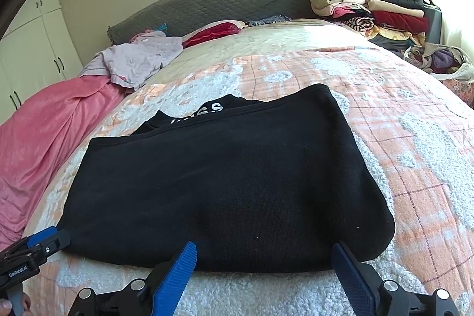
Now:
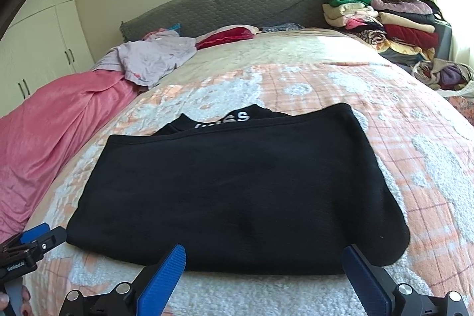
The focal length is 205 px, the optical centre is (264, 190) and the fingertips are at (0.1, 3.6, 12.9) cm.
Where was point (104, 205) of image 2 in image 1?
[83, 207]
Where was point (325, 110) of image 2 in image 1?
[299, 93]
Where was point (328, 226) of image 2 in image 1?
[297, 216]
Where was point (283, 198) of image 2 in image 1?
[247, 187]
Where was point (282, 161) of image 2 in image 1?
[249, 148]
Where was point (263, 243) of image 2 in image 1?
[223, 237]
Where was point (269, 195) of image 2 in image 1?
[232, 185]
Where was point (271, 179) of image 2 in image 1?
[235, 168]
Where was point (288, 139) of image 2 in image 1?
[258, 126]
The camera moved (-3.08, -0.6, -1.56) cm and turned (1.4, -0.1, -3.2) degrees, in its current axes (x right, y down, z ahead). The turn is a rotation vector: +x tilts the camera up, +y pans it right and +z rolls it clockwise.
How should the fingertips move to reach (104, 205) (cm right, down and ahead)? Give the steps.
In image 1: (83, 207)
Lens distortion: too large to triangulate
Estimated depth ≈ 20.8 cm
Right of the camera ≈ -21.0 cm
Down from the camera ≈ 1.9 cm
Offset = (right, down, depth) − fingertips = (-21.0, 1.9, 20.8) − (0.1, 3.6, 12.9) = (-21.1, -1.7, 7.9) cm
Would the fingertips close on that exact spot? no
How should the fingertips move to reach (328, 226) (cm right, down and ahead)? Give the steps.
In image 1: (297, 216)
Lens distortion: too large to triangulate
Estimated depth ≈ 16.1 cm
Right of the camera ≈ 5.3 cm
Down from the camera ≈ 2.9 cm
Offset = (right, down, depth) − fingertips = (5.3, 2.9, 16.1) − (0.1, 3.6, 12.9) = (5.2, -0.7, 3.2) cm
Would the fingertips close on that exact spot? no
